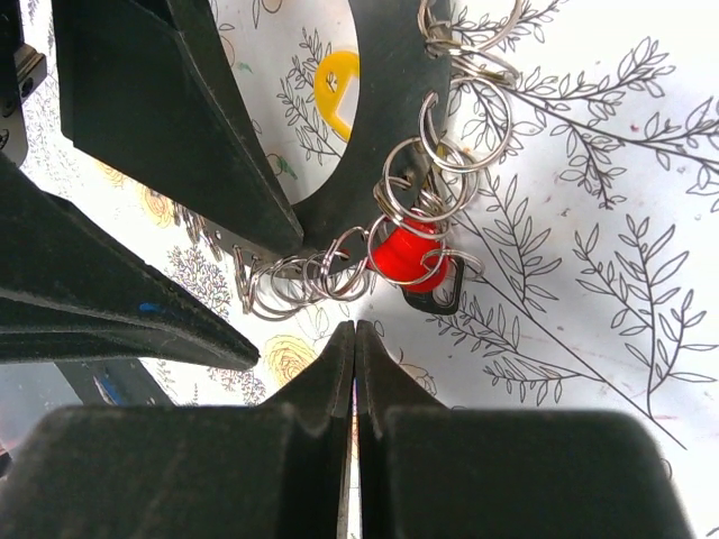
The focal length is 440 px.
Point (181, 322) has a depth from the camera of 10 centimeters.
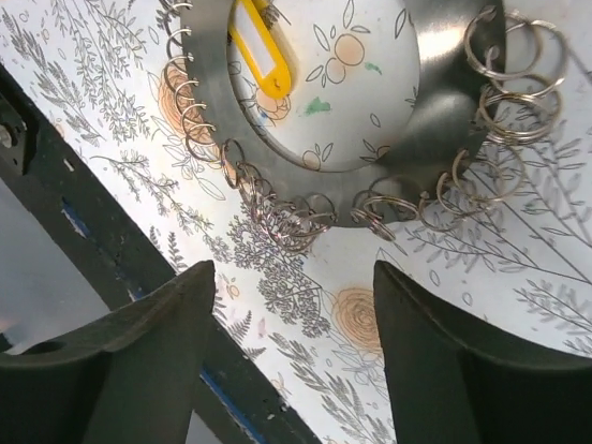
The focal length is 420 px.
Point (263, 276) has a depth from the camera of 24 centimeters.
